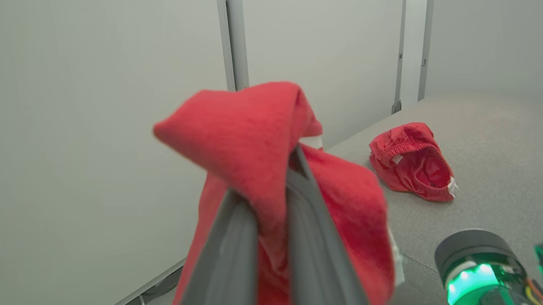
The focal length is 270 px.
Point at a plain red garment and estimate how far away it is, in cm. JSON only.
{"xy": [408, 162], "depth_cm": 48.1}
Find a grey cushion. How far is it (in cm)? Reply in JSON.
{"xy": [521, 147], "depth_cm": 60.3}
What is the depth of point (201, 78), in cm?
67.6
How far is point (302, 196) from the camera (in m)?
0.069
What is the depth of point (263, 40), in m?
0.792
